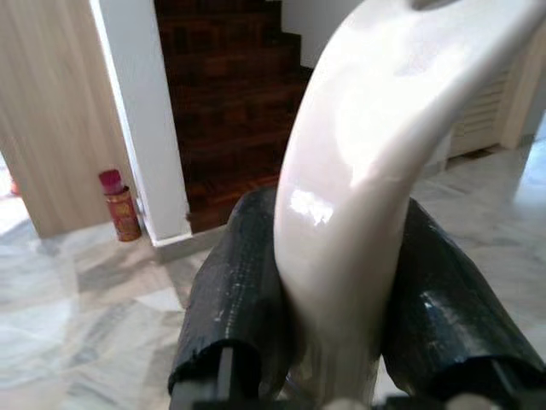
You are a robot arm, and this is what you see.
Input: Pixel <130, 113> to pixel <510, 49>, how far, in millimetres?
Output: 1096 millimetres
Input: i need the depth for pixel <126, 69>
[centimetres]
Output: 98.0 centimetres
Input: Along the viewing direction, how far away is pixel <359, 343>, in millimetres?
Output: 63 millimetres
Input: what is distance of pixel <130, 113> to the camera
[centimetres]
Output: 103.4 centimetres
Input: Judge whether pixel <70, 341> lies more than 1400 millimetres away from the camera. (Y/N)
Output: N
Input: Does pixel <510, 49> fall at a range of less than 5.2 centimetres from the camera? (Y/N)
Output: N
